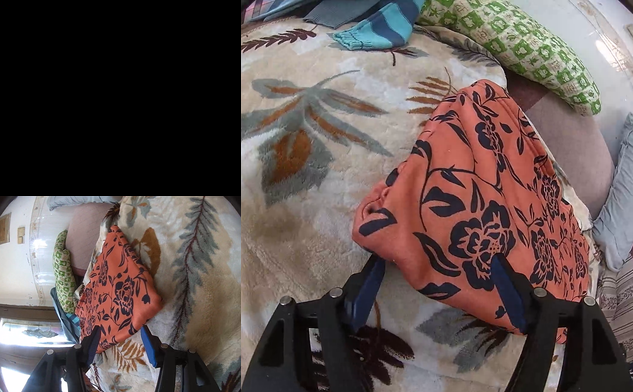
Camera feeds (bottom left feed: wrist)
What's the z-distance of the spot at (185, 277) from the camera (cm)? 9.7 centimeters
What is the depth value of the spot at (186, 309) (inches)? 3.6 inches
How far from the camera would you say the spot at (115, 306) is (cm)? 20.2 centimeters
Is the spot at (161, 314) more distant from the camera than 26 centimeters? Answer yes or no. no
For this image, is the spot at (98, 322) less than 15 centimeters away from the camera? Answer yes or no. no
